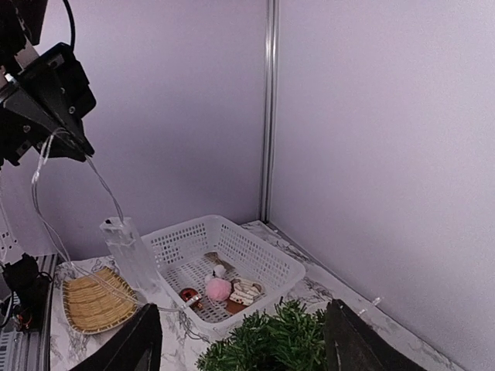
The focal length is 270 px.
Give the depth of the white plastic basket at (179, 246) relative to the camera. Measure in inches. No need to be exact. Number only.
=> 28
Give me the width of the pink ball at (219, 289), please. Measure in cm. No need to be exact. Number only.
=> 6
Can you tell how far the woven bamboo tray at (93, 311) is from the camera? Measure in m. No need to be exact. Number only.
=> 0.49
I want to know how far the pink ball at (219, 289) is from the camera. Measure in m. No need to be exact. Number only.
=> 0.56
